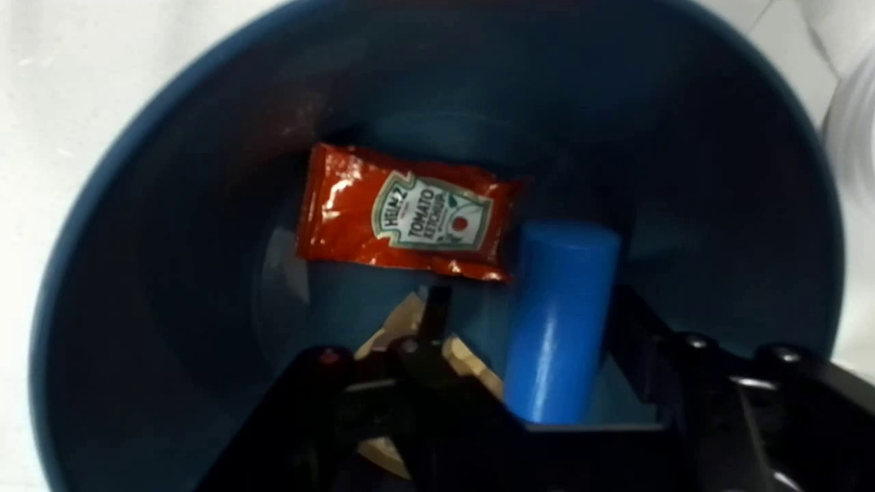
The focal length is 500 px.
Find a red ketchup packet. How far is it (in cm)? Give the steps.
Location: (410, 212)
Edges: (303, 199), (507, 229)
Size in the image = √((507 − 303)² + (229 − 199)²) = 206 px
Actual size ≈ 6.0 cm
Distance = focal length × actual size / size in the image = 500 × 6.0 / 206 = 14.6 cm
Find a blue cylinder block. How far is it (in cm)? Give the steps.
Location: (557, 321)
Edges: (512, 317), (605, 328)
Size in the image = √((605 − 512)² + (328 − 317)²) = 94 px
Actual size ≈ 2.8 cm
Distance = focal length × actual size / size in the image = 500 × 2.8 / 94 = 14.9 cm
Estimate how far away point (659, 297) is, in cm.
16.4
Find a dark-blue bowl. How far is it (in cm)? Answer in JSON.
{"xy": [147, 130], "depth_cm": 7.5}
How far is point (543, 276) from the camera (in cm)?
14.8
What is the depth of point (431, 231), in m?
0.146
